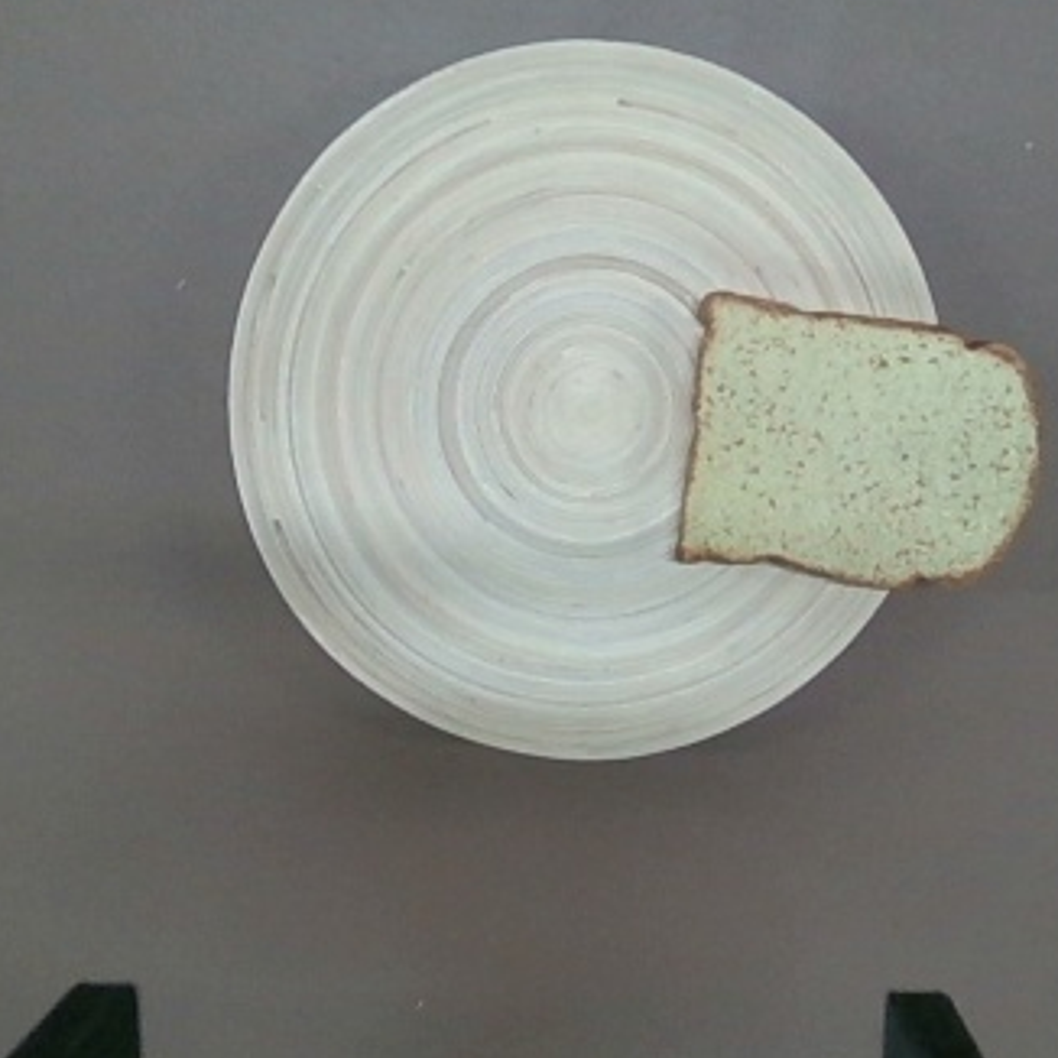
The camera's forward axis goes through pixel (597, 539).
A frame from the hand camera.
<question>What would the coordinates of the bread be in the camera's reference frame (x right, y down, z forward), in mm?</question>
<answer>(110, -36, 516)</answer>
